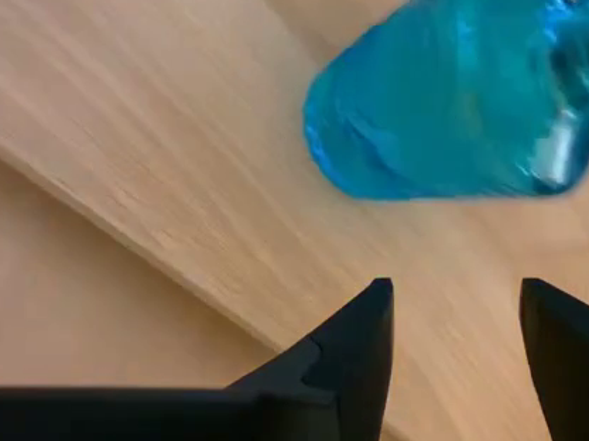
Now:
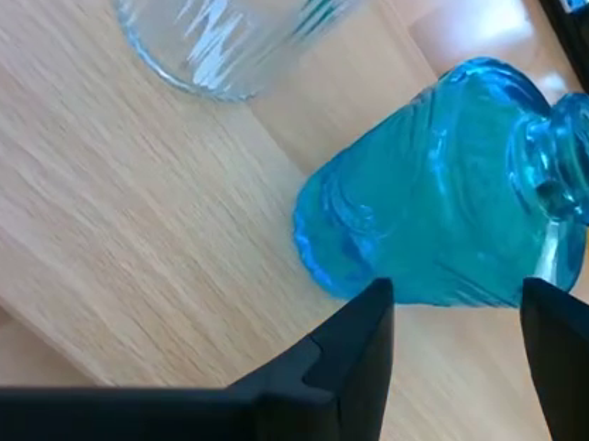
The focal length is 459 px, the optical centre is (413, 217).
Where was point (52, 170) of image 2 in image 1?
out of view
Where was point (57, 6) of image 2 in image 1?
out of view
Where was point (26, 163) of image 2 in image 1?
out of view
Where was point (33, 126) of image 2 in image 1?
out of view
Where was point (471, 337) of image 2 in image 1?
hidden
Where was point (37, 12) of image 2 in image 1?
out of view
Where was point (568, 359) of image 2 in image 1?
on the gripper
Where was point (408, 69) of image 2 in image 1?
out of view
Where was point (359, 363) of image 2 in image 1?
on the gripper
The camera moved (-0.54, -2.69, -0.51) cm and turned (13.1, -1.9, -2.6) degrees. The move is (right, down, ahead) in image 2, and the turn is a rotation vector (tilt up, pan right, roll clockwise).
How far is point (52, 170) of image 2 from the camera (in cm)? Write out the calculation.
Same point in image 1: out of view, so can't triangulate
Depth by eye ≈ 11.6 cm
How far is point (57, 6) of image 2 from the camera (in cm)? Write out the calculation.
Same point in image 1: out of view, so can't triangulate
Depth by eye ≈ 12.6 cm
